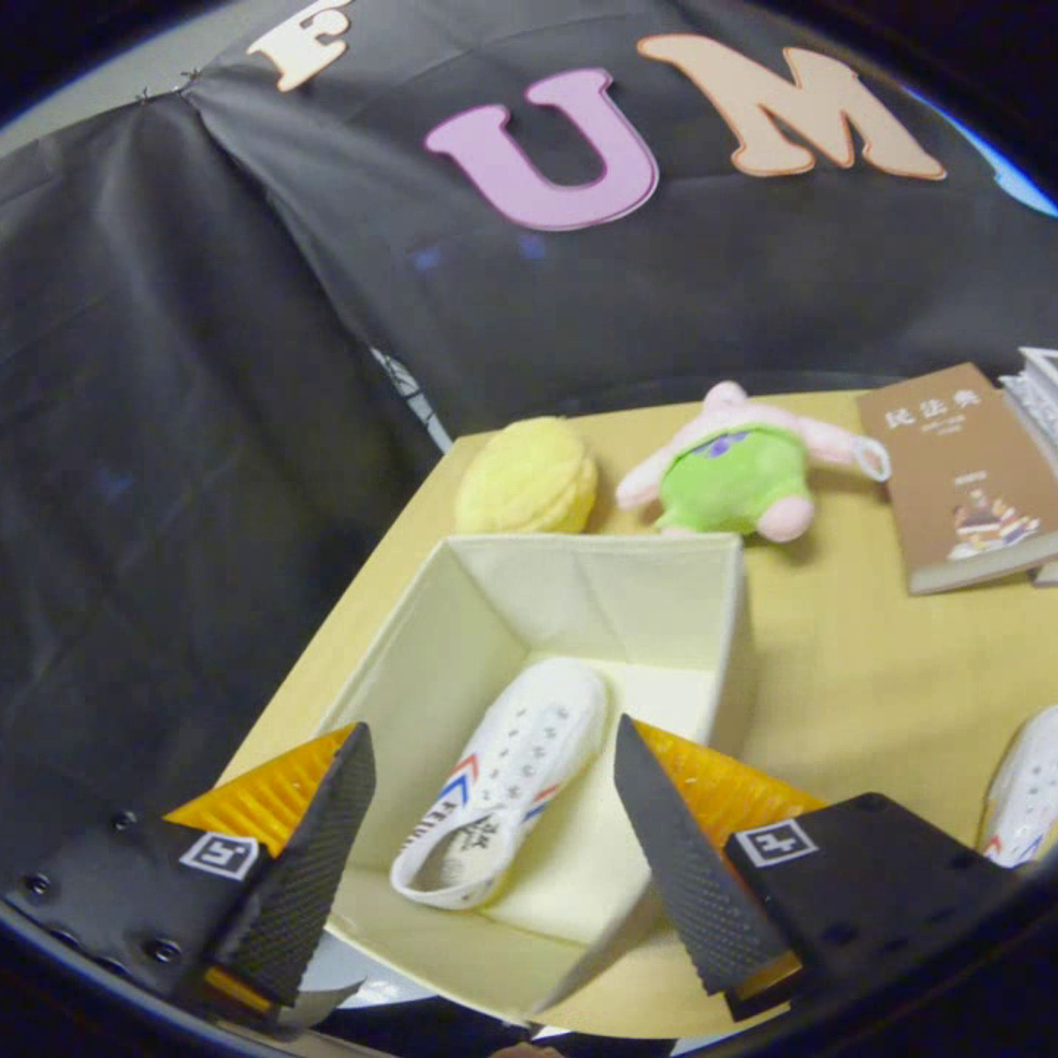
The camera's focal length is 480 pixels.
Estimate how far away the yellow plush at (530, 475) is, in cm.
50.9
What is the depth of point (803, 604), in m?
0.328
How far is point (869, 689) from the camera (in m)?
0.252
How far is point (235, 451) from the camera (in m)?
0.614
